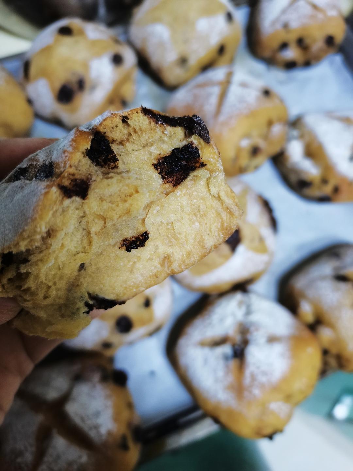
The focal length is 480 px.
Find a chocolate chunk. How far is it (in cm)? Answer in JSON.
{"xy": [181, 122], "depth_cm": 16.0}
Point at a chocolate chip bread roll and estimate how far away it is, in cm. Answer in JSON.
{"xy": [246, 362], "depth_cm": 24.3}
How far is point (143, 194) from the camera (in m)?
0.157
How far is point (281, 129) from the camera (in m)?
0.276
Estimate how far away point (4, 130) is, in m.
0.258
